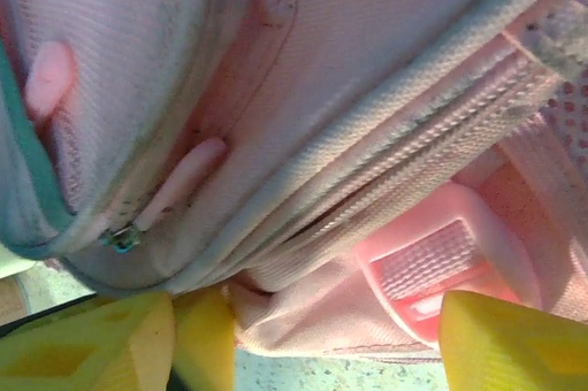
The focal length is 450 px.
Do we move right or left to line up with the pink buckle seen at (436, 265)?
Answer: right
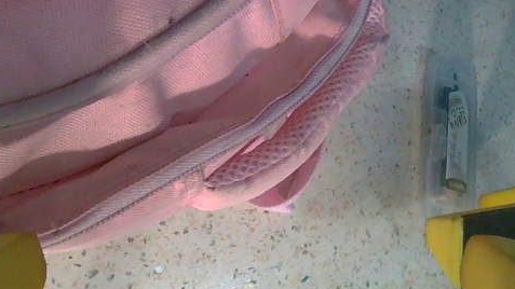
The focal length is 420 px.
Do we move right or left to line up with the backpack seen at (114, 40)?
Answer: left
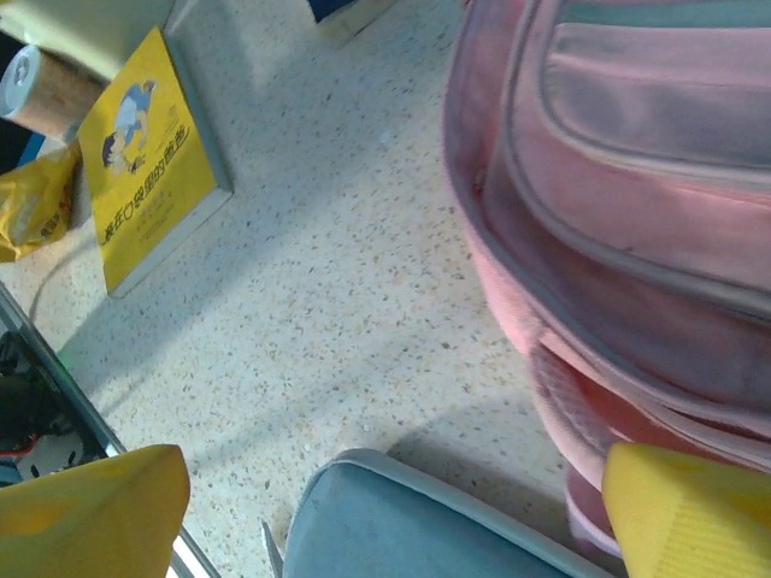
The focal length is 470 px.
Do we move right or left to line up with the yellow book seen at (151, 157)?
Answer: left
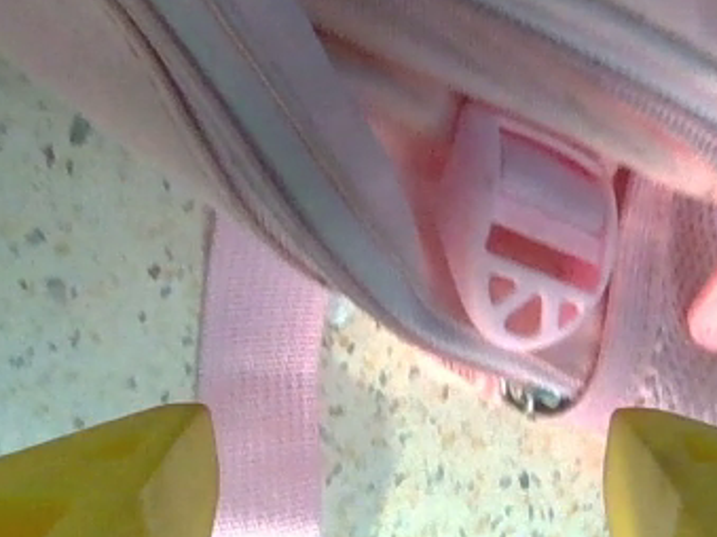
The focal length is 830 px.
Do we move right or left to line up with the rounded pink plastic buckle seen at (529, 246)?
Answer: right
